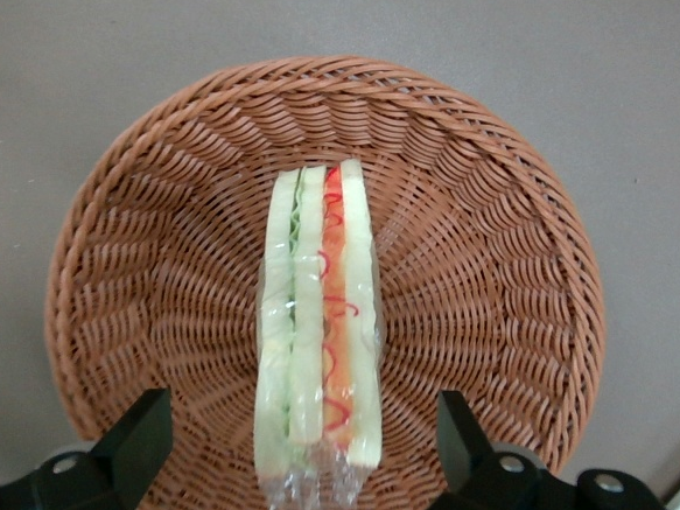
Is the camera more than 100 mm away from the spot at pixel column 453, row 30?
yep

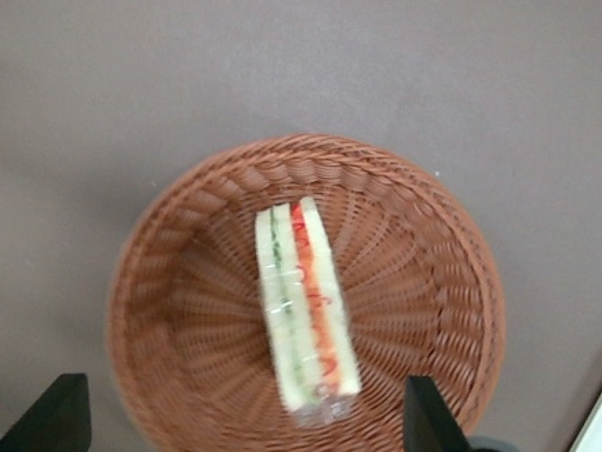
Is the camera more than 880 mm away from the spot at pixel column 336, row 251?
nope

